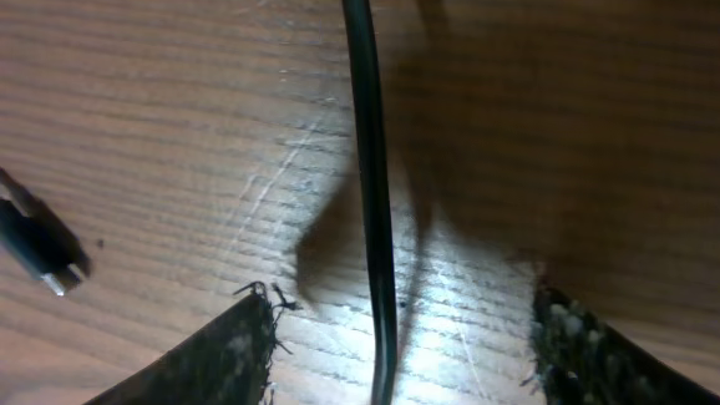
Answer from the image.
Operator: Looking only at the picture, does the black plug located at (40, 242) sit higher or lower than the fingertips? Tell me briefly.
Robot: The black plug located at (40, 242) is higher in the picture.
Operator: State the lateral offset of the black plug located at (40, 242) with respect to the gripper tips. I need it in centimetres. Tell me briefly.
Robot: Looks like 10.4cm to the left.
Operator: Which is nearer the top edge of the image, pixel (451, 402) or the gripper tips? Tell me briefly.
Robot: The gripper tips are closer to the top edge than pixel (451, 402).
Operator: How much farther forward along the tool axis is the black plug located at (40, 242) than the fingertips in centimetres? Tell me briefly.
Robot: Around 2.7cm to go.
